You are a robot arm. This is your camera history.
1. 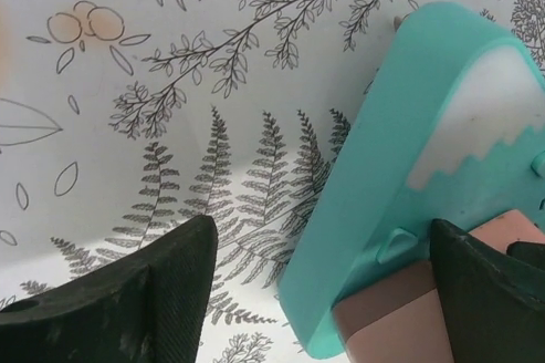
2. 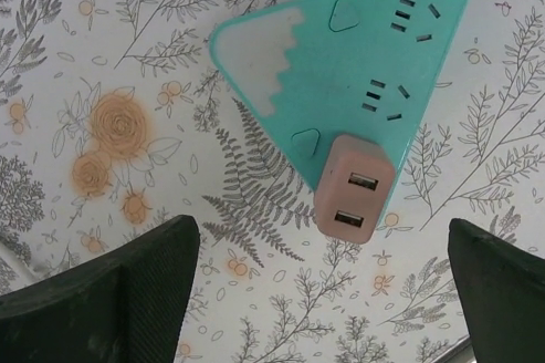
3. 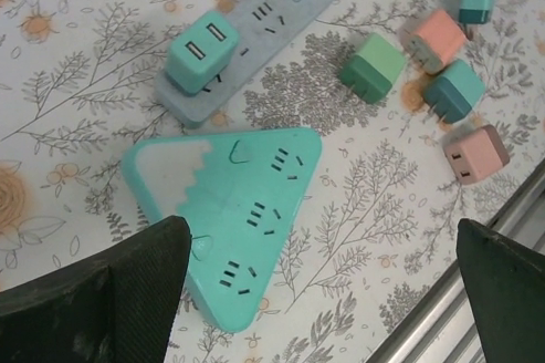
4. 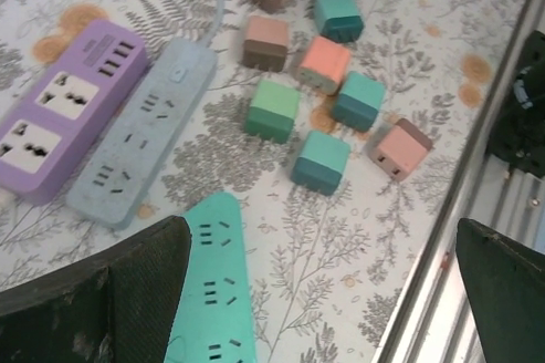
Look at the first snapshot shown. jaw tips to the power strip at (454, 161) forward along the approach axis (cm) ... 0.9
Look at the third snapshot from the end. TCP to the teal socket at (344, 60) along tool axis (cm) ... 10.3
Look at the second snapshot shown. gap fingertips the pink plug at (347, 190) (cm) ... 4.1
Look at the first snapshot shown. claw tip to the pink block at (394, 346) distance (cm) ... 4.5
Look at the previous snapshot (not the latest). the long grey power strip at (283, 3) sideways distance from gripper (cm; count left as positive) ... +3.1
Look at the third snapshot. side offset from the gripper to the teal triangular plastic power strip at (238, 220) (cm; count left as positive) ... +5.4
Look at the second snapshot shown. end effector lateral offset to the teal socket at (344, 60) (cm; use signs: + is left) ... -1.1
